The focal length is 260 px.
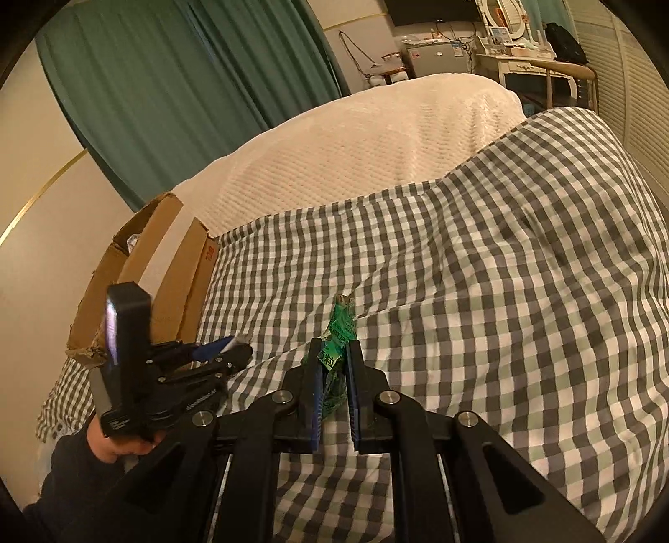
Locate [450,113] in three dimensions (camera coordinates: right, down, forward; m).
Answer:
(0.203, -0.292, 0.347)

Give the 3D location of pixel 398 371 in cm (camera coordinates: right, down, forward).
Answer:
(4.5, 6.4, 16.8)

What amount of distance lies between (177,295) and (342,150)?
335mm

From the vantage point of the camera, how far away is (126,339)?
0.408 ft

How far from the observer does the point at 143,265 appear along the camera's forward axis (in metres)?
0.25

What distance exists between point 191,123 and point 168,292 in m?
1.57

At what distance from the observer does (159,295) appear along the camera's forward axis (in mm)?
264

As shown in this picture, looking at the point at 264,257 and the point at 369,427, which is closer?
the point at 369,427

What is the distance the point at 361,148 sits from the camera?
1.237 feet

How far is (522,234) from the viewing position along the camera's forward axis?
0.534ft

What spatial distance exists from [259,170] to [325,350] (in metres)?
0.43

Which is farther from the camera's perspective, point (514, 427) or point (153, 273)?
point (153, 273)

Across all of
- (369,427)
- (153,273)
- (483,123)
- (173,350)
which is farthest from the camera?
(483,123)

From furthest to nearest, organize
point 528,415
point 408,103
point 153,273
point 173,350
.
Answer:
point 408,103
point 153,273
point 173,350
point 528,415

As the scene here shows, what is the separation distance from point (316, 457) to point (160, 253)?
296 mm

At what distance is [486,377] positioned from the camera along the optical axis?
0.14 m

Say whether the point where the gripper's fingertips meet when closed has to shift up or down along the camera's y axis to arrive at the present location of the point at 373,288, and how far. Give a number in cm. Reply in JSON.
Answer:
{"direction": "up", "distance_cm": 2.9}

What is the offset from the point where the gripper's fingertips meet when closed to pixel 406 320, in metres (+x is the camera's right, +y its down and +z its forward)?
(0.053, -0.007, 0.056)

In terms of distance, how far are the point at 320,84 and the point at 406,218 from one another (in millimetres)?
2070

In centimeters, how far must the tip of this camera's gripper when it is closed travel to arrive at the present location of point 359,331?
8.1

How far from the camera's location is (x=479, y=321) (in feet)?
0.53

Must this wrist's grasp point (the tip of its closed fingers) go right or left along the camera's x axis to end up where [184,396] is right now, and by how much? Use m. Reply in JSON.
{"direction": "left", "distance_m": 0.114}

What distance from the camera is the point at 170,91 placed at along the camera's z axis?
1042mm

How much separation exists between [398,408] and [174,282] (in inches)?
12.72

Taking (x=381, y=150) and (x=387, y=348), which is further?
(x=381, y=150)

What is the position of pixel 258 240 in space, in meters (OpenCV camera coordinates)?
(-0.110, -0.059, 0.364)

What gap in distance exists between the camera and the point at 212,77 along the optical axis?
139.9cm
